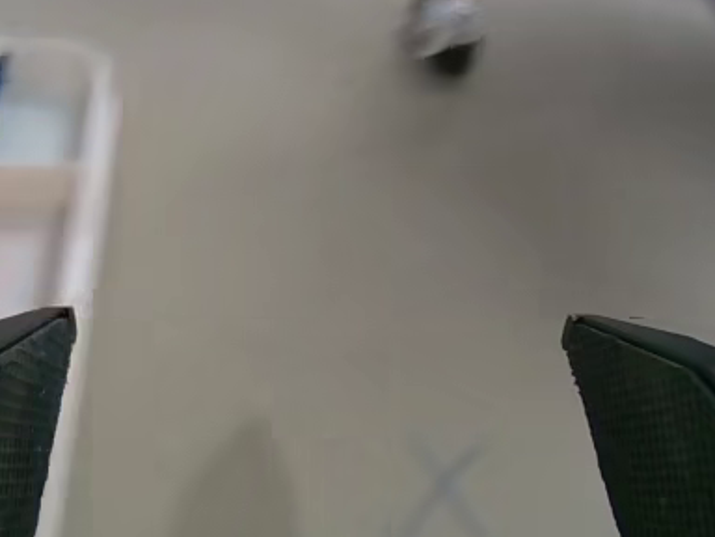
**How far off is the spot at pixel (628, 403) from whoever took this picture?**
91 mm

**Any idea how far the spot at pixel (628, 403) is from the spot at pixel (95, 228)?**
142 mm

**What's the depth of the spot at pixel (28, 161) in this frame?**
203 mm

